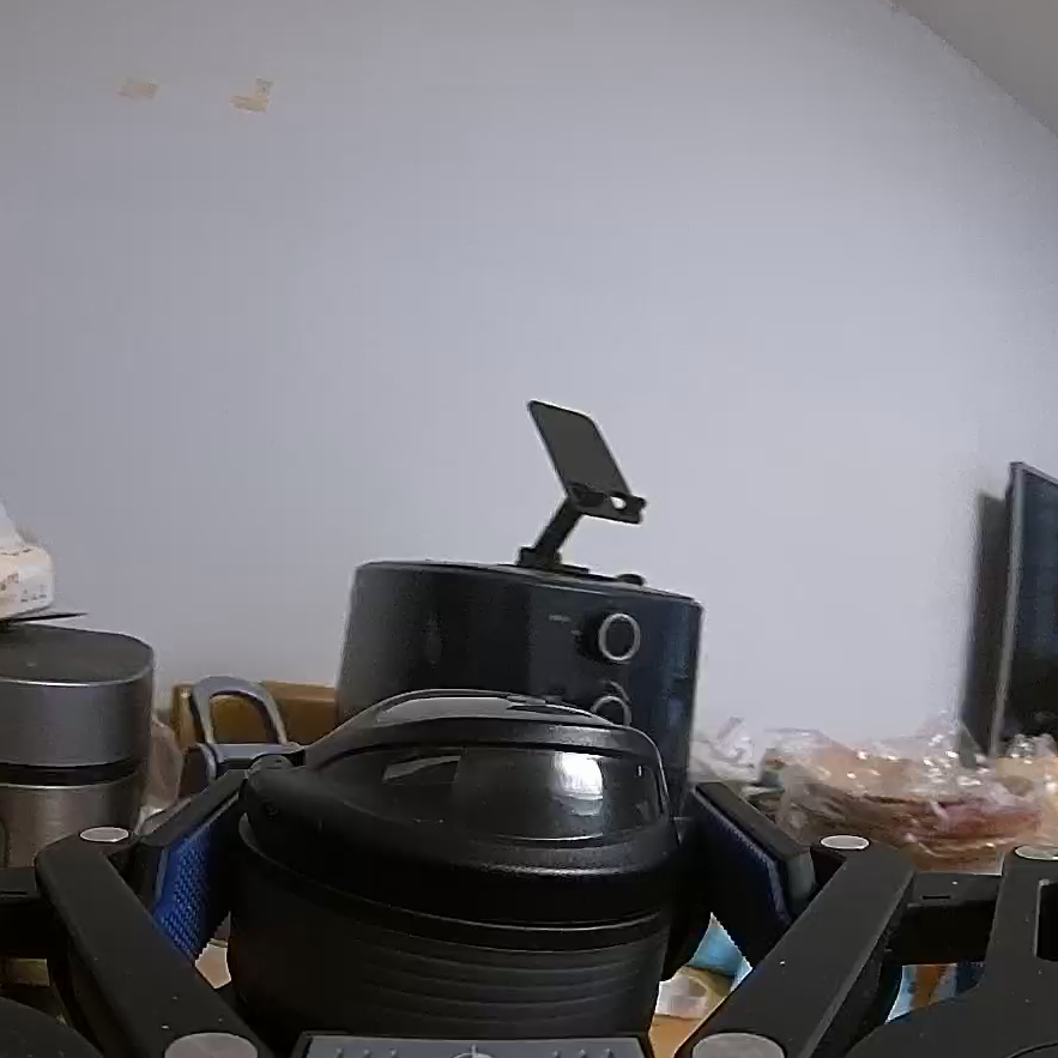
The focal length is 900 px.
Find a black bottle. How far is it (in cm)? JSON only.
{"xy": [449, 894], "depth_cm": 9.8}
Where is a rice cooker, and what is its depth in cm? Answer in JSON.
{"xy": [59, 706], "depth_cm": 39.1}
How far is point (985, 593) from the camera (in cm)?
150.0
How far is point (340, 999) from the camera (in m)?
0.10
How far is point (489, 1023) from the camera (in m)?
0.10
